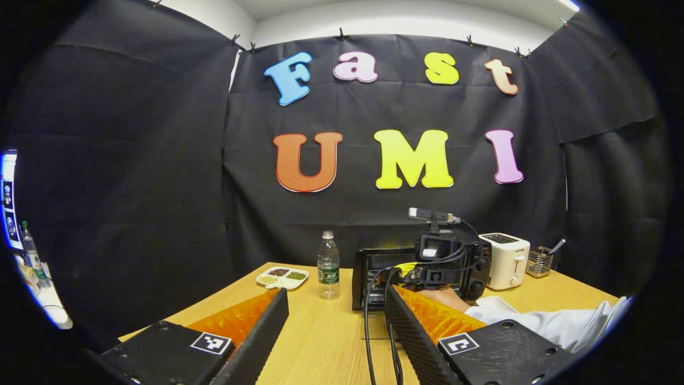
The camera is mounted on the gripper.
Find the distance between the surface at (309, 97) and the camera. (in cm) The surface at (309, 97) sits about 96.3 centimeters away.
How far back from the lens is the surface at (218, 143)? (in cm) Around 87.0 centimeters.
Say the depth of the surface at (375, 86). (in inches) 37.1 inches, roughly.
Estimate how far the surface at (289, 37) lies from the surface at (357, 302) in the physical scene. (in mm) Roughly 1528 millimeters.
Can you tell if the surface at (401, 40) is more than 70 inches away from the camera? nope
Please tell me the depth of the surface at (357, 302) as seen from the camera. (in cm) The depth is 45.9 centimeters.
